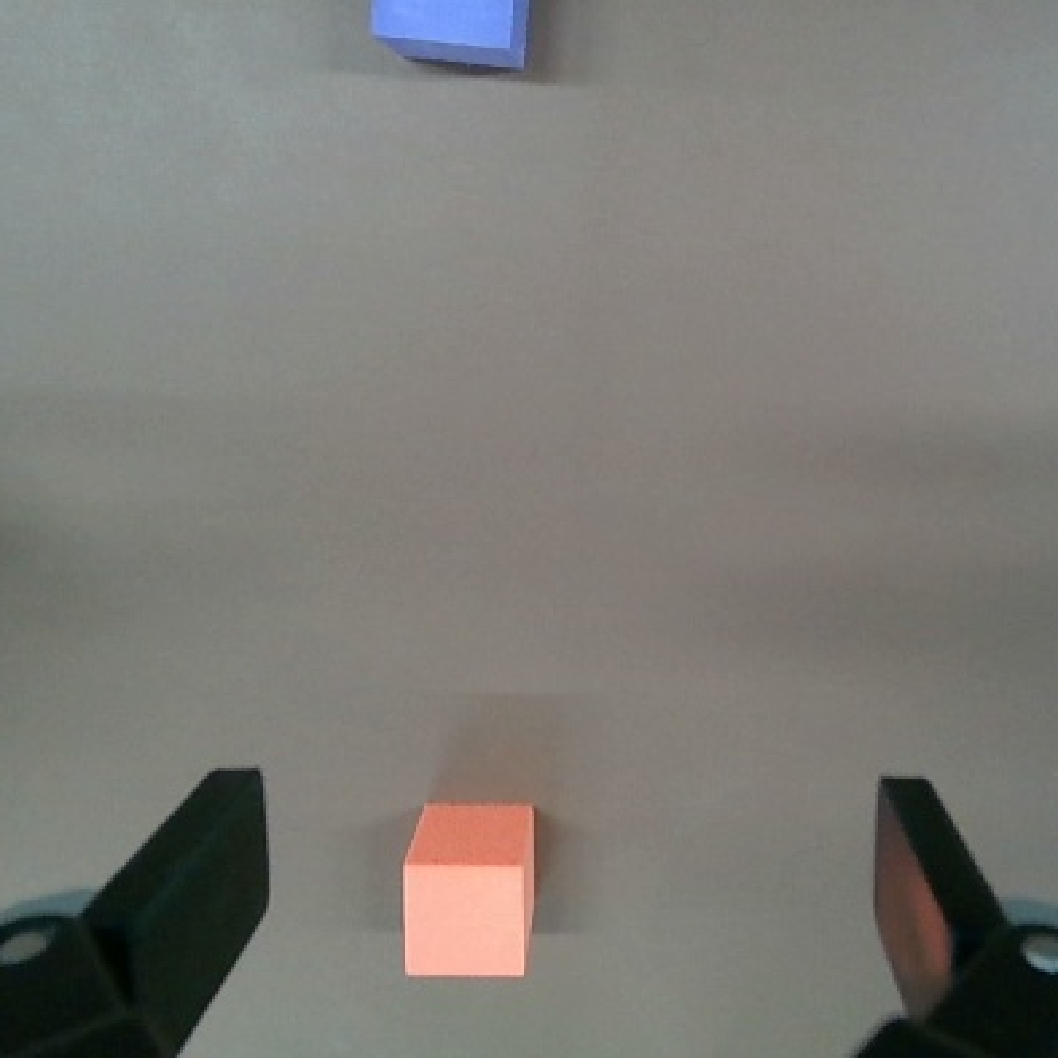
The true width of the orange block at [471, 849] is 65 millimetres.
